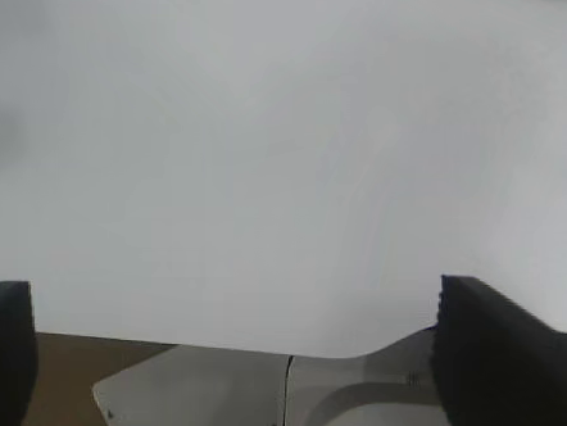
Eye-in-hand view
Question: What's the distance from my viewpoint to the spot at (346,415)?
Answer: Estimated at 48.6 centimeters.

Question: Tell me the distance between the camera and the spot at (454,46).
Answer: 31.4 centimeters, roughly.

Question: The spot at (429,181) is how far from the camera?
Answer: The camera is 32.3 centimeters from the spot at (429,181).

